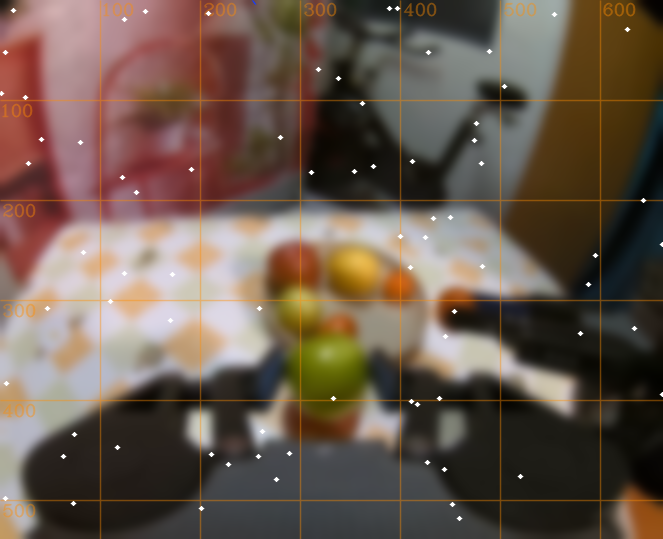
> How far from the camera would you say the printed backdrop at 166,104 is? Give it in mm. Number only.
660
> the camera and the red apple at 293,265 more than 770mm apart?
No
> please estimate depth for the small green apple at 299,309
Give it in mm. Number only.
304
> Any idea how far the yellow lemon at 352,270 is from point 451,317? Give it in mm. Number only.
158
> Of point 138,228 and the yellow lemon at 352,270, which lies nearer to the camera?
yellow lemon at 352,270
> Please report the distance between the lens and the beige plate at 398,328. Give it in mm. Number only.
357
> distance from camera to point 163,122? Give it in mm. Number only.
686
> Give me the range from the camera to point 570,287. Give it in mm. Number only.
785
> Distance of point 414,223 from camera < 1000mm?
Yes
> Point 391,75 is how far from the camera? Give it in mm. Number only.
1276
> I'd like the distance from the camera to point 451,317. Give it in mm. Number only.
216
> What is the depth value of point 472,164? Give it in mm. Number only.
1312
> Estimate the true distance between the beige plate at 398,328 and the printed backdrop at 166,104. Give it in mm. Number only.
802
